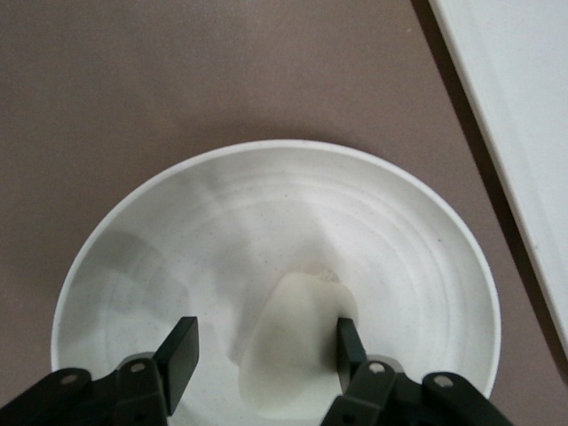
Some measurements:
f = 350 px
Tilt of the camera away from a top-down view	12 deg
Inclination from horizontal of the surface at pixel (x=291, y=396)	5 deg
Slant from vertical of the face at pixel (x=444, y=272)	54 deg
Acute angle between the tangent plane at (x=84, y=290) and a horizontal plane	51 deg
